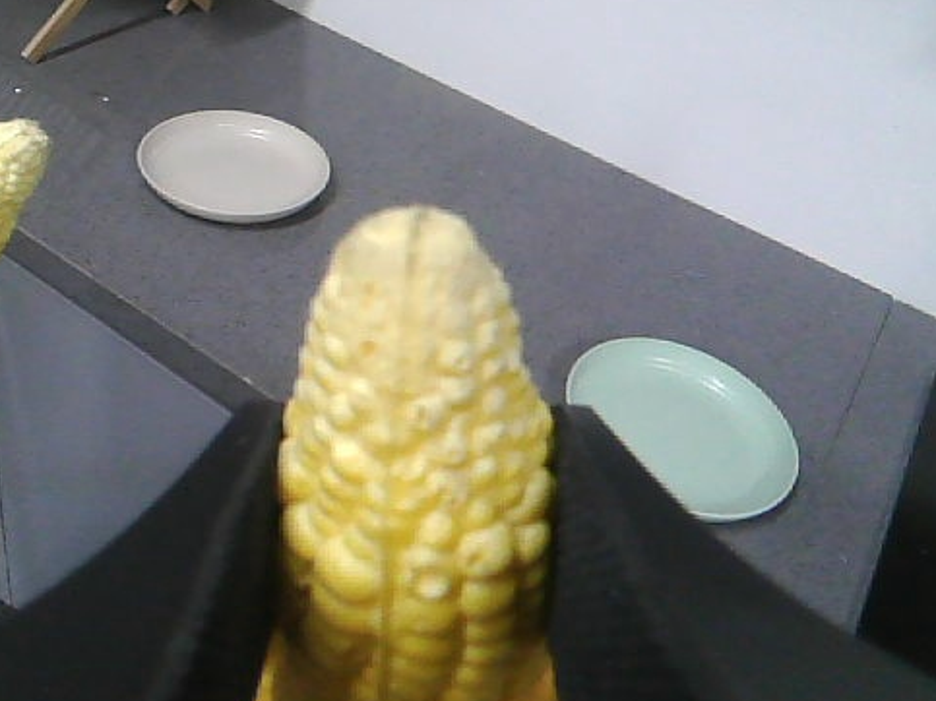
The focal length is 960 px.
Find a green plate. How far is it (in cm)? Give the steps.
Pixel: (698, 425)
Edges: (606, 342), (781, 501)
Size in pixels = sqrt((781 - 606)**2 + (501 - 342)**2) = 236 px
Actual size ~ 19.6 cm
Depth = focal length * actual size / size in pixels = 960 * 19.6 / 236 = 79.7 cm
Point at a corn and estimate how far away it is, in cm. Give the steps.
Pixel: (413, 454)
Edges: (280, 468), (545, 468)
Size in pixels = 545 - 280 = 265 px
Actual size ~ 3.0 cm
Depth = focal length * actual size / size in pixels = 960 * 3.0 / 265 = 10.9 cm
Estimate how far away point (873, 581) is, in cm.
73.8
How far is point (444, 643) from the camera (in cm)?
10.2
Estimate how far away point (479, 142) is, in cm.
118.0
